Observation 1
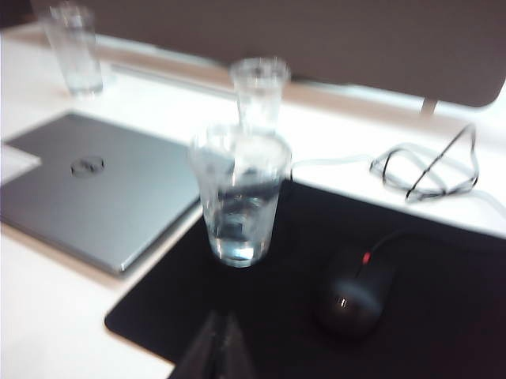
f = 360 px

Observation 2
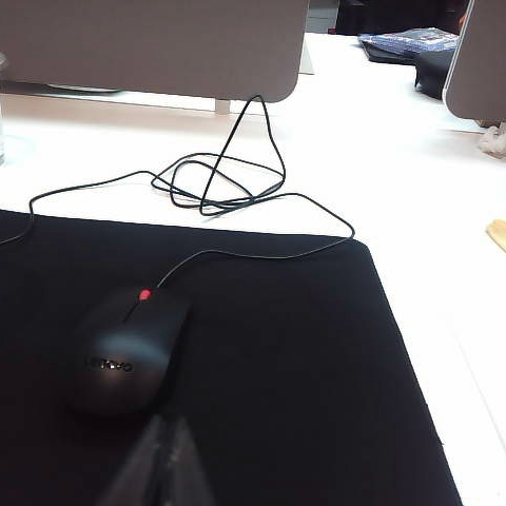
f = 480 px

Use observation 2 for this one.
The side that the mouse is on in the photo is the left.
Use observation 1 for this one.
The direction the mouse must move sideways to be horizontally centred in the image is left.
